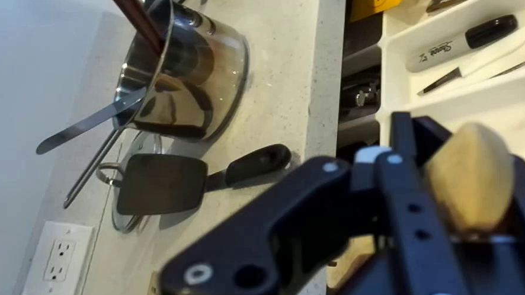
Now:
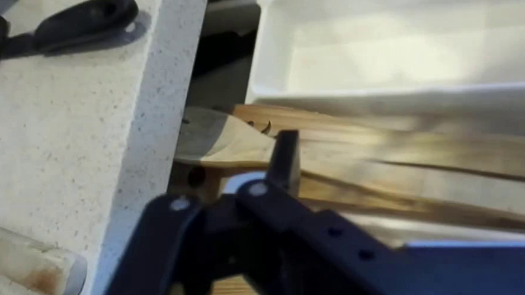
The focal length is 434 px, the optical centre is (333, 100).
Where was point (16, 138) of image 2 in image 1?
hidden
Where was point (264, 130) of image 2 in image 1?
hidden
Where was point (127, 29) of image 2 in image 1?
[285, 167]
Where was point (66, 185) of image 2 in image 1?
hidden
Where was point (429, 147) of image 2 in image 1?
out of view
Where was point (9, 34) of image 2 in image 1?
[208, 173]
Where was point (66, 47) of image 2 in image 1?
[246, 182]
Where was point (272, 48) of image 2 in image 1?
hidden
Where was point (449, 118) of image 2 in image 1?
out of view
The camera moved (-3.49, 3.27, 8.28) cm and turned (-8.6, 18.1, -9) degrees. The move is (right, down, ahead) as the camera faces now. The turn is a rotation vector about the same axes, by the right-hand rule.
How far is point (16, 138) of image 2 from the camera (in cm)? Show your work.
Match in image 1: hidden, so can't triangulate
Depth by eye ~ 32.2 cm
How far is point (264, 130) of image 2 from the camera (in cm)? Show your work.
Match in image 1: hidden, so can't triangulate
Depth by eye ~ 34.9 cm
